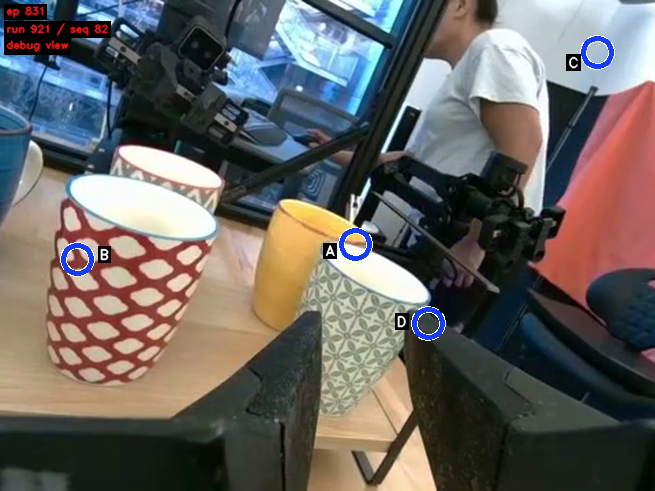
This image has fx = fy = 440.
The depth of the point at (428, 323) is 0.097 m.
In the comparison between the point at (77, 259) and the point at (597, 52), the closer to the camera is the point at (77, 259).
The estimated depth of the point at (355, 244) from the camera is 0.373 m.
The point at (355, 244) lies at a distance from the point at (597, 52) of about 3.451 m.
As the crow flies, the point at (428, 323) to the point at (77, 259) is 0.192 m.
